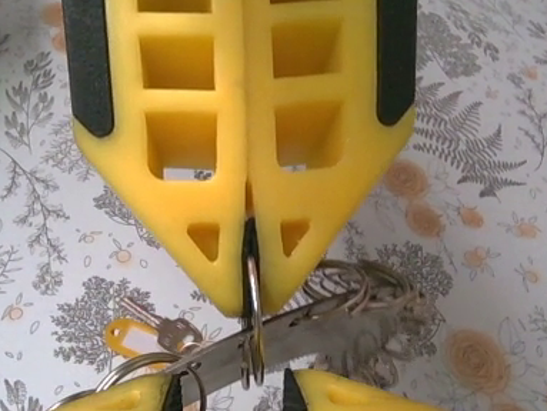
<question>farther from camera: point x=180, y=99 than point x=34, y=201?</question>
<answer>no</answer>
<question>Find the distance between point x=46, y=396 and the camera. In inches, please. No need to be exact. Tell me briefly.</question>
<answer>The depth of point x=46, y=396 is 11 inches.</answer>
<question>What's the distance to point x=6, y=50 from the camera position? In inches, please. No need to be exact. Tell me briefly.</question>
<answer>The distance from the camera to point x=6, y=50 is 17 inches.</answer>
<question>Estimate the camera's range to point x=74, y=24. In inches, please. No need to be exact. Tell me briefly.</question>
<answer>The range from the camera to point x=74, y=24 is 3 inches.</answer>
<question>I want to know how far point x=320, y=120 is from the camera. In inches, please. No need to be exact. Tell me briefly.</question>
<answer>The photo places point x=320, y=120 at a depth of 3 inches.</answer>
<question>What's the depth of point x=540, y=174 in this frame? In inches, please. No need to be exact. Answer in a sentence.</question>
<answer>From where the picture was taken, point x=540, y=174 is about 19 inches away.</answer>
